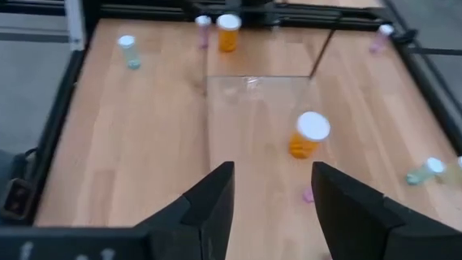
[request] Which side should I shove the orange bottle at pixel column 313, row 127 from, right or left, so it slides out of the frame across the more distant side edge? Format: JSON
[reply] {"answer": "right"}
[request] If this photo were flipped horizontally, which side of the small green white-capped bottle at pixel column 433, row 168 would the orange bottle at pixel column 313, row 127 appear on, right or left? Format: JSON
[reply] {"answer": "right"}
[request] If the robot must leave behind whichever item appears nearer the top of the photo, which of the small green white-capped bottle at pixel column 433, row 168 or the orange bottle at pixel column 313, row 127 does it take? Format: JSON
[reply] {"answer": "the small green white-capped bottle"}
